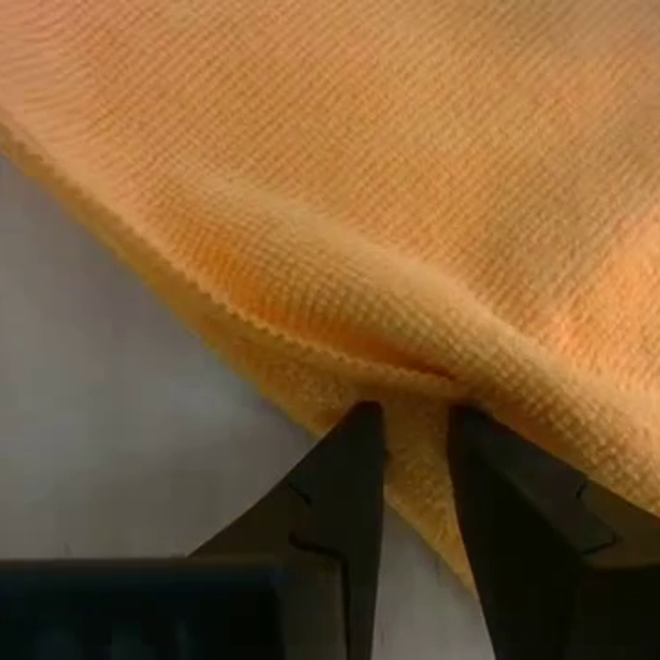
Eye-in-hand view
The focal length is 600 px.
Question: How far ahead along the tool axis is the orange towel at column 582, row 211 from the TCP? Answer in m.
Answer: 0.018m

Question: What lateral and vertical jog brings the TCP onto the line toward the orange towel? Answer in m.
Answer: 0.029m right, 0.037m up

